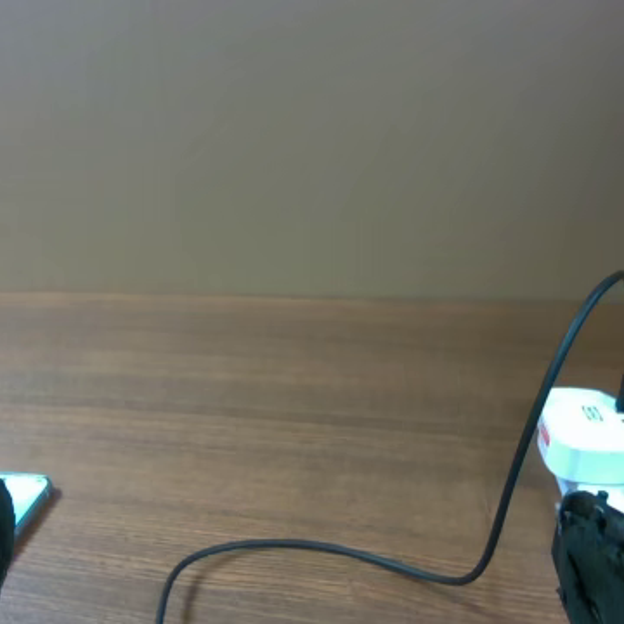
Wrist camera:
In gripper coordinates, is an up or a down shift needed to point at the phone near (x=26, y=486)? down
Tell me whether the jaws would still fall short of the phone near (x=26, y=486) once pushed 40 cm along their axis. No.
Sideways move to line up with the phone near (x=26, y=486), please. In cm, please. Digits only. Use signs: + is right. -17.1
